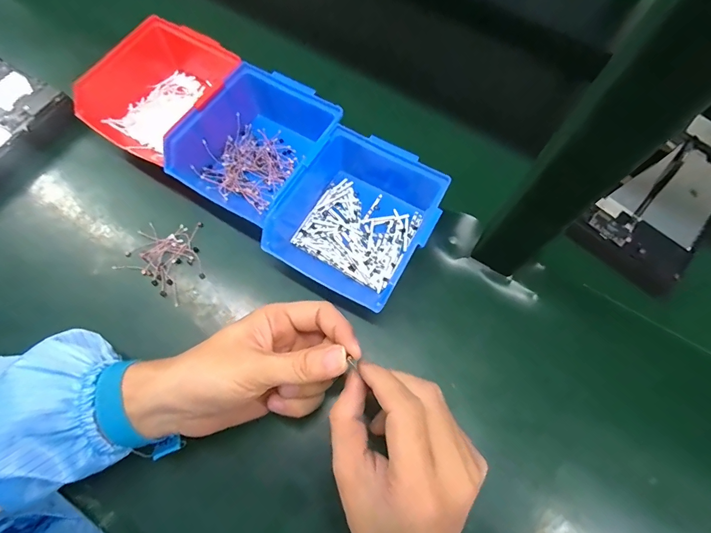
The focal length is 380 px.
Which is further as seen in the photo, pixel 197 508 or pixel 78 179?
pixel 78 179

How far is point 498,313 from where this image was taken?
0.362 meters

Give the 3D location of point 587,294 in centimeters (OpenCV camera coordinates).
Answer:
(22.6, 2.7, 37.1)

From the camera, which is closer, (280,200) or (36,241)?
(280,200)

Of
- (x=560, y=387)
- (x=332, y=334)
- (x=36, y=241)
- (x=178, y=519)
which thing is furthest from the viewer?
(x=36, y=241)

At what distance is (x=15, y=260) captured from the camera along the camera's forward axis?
15.01 inches

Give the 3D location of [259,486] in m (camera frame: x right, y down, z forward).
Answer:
(-0.079, 0.182, 0.316)

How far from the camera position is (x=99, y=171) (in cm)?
40.2

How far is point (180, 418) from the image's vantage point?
24.7 centimetres

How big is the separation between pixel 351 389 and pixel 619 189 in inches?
14.23

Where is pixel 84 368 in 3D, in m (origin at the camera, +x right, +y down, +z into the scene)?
(-0.186, 0.070, 0.261)

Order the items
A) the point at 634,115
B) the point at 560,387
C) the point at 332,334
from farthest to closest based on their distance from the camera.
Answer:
1. the point at 560,387
2. the point at 332,334
3. the point at 634,115

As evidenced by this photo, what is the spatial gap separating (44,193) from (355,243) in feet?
1.056

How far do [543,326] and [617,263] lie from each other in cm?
10.1

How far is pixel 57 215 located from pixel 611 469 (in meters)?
0.563

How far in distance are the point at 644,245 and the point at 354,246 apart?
28.2 centimetres

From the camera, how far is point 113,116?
0.413 meters

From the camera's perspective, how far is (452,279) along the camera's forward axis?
1.224 ft

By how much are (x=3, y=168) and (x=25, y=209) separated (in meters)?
0.049

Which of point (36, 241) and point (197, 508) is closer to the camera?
point (197, 508)

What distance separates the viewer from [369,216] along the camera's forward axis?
391 mm

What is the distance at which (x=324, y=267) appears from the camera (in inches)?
14.46

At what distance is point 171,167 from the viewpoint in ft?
1.193
